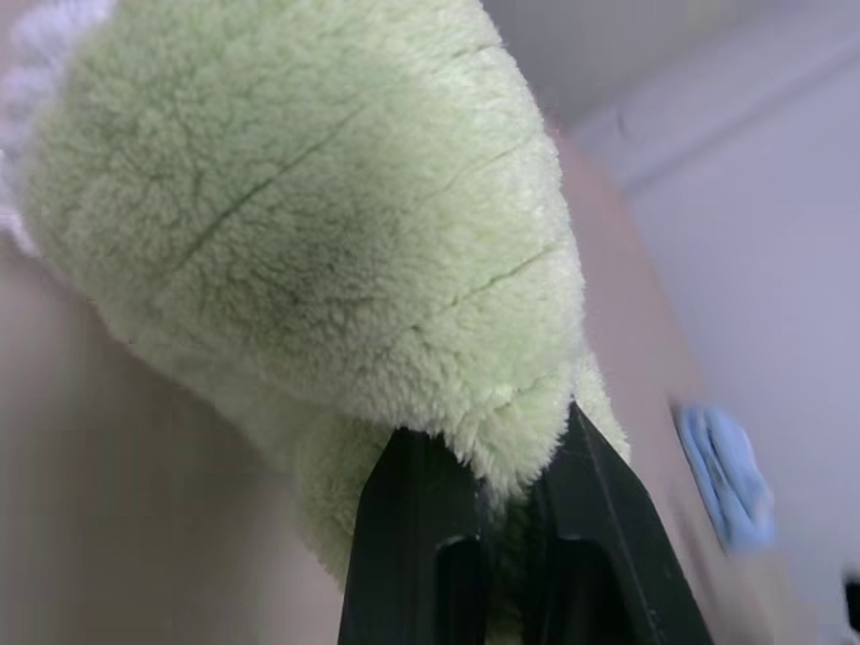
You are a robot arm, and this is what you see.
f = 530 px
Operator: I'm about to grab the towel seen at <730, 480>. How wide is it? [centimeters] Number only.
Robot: 6.6
